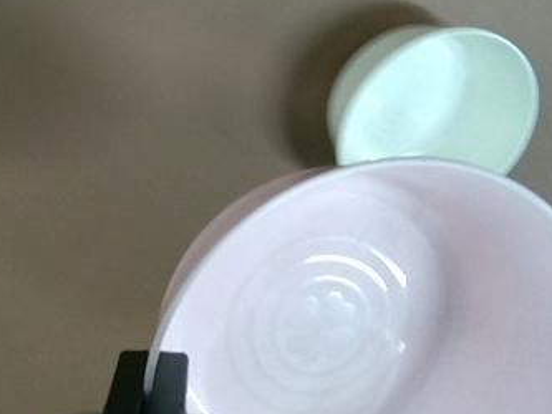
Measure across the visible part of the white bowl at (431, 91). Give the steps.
Actual size ≈ 12.7 cm
Edges: (332, 92), (538, 103)
Size in pixels = √((538 - 332)² + (103 - 92)²) = 206 px
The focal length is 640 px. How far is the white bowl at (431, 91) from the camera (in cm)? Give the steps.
Depth = focal length · actual size / size in pixels = 640 · 12.7 / 206 = 39.5 cm
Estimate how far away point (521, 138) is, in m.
0.40
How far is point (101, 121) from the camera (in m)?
0.36
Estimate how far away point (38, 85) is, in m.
0.35
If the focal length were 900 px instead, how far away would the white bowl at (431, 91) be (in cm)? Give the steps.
Depth = focal length · actual size / size in pixels = 900 · 12.7 / 206 = 55.5 cm
